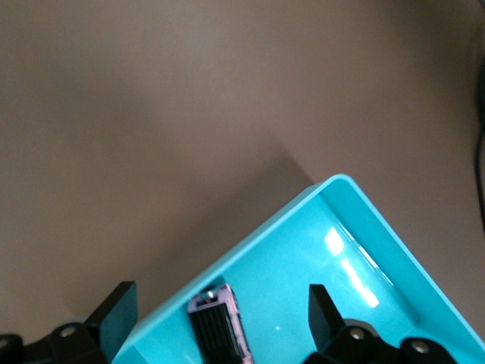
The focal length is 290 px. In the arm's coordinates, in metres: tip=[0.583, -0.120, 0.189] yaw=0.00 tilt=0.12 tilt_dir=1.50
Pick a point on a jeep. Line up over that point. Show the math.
Jeep: at (220, 326)
Where the gripper would land: (232, 231)
Gap right in the image ≈ -0.013 m
Gap up in the image ≈ -0.093 m
Image right, in the arm's axes = (cos(yaw), sin(yaw)) = (cos(0.00), sin(0.00)) = (1.000, 0.000)
Image up, in the arm's axes = (-sin(yaw), cos(yaw)) = (0.000, 1.000)
Move = gap right * image right + gap up * image up = -0.013 * (1.000, 0.000) + (-0.093) * (0.000, 1.000) = (-0.013, -0.093) m
New position = tip + move = (0.583, -0.120) + (-0.013, -0.093) = (0.570, -0.213) m
Length of the move = sqrt((-0.013)^2 + (-0.093)^2) = 0.094 m
Already lined up (within 0.02 m)? 0.094 >= 0.02, so no
